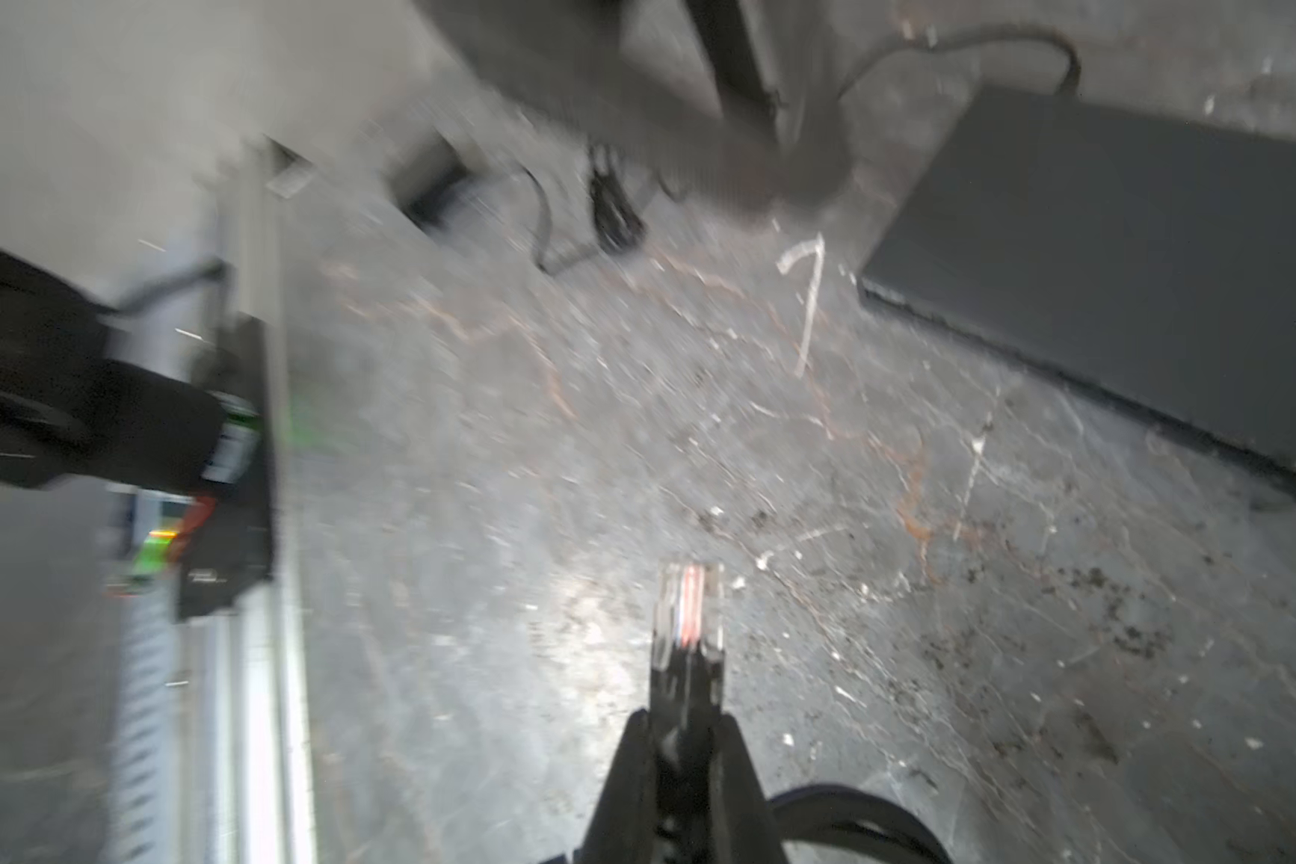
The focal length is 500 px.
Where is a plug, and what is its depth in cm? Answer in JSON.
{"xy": [690, 610], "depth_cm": 8.7}
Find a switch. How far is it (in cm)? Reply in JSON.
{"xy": [1164, 271], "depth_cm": 17.1}
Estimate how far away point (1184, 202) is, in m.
0.176
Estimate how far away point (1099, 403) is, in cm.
18.6
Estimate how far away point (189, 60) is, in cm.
42.1
